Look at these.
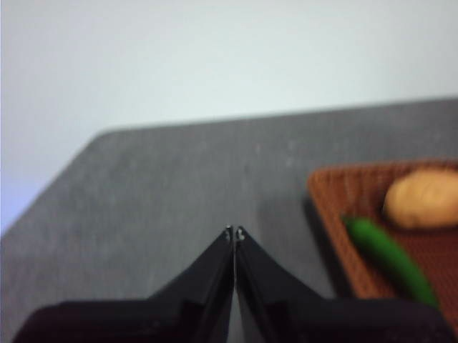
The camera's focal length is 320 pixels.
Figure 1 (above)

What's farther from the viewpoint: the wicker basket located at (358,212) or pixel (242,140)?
Pixel (242,140) sits farther back.
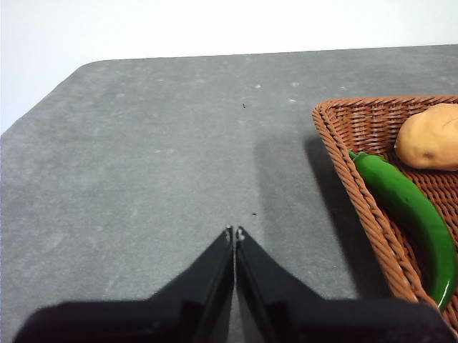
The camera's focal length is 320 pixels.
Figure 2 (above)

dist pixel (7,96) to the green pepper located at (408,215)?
Roughly 84.4 centimeters in a straight line.
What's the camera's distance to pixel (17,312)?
The camera is 23.3 centimeters from pixel (17,312).
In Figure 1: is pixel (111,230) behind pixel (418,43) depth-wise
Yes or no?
No.
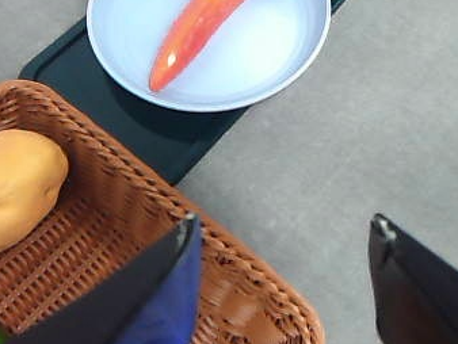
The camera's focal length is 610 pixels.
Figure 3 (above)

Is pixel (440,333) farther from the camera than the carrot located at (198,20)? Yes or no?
No.
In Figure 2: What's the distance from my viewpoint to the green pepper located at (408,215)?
The camera is 25.4 centimeters from the green pepper located at (408,215).
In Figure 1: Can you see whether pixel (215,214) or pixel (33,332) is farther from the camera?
Pixel (215,214), by depth.
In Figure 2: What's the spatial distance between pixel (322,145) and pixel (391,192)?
About 14.6 centimeters apart.
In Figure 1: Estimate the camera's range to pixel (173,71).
It's 73.4 centimeters away.
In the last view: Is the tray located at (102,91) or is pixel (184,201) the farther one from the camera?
The tray located at (102,91) is the more distant one.
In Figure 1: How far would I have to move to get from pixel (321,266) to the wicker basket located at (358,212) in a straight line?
Estimated: 9.8 centimeters.
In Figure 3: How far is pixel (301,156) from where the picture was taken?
Roughly 48.2 centimeters.
